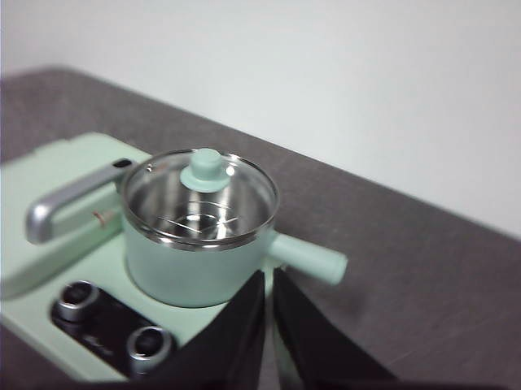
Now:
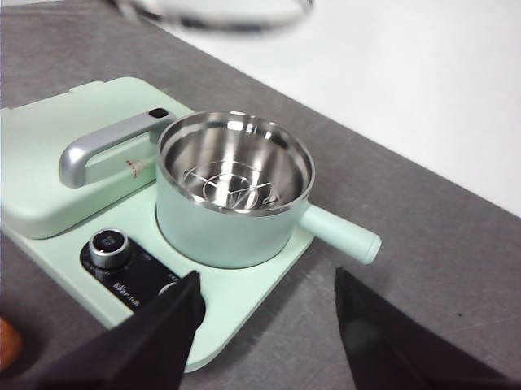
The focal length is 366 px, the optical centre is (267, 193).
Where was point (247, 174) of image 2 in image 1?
[215, 211]
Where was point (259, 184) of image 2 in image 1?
[227, 219]
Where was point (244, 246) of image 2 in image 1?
[215, 281]
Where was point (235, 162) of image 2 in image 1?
[201, 201]
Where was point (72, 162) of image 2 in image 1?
[37, 218]
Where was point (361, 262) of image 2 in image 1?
[330, 283]
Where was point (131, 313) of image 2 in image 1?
[106, 365]
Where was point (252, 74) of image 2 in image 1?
[215, 118]
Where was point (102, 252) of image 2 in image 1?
[71, 305]
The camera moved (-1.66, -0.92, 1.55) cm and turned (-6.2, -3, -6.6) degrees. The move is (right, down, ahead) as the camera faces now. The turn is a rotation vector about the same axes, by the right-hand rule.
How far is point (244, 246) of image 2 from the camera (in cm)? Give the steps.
Same point in image 1: (215, 281)
Lens distortion: small
With the camera's turn undone = (215, 281) rotated by (6.2, 3, 6.6) degrees = (228, 234)
Disparity in x = 228 - 244 = -16 px
Pixels from centre = 228 - 267 = -39 px
Depth = (focal length * move right - pixels from centre * move ahead) / disparity = (366 * (-1.66) - (-39) * 1.55) / (-16) = (-607.56 - (-60.45)) / (-16) = -547.11 / (-16) = 34.2 cm
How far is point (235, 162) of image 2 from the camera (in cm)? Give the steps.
Same point in image 1: (201, 201)
Lens distortion: small
With the camera's turn undone = (201, 201) rotated by (6.2, 3, 6.6) degrees = (222, 155)
Disparity in x = 222 - 235 = -13 px
Pixels from centre = 222 - 267 = -45 px
Depth = (focal length * move right - pixels from centre * move ahead) / disparity = (366 * (-1.66) - (-45) * 1.55) / (-13) = (-607.56 - (-69.75)) / (-13) = -537.81 / (-13) = 41.4 cm
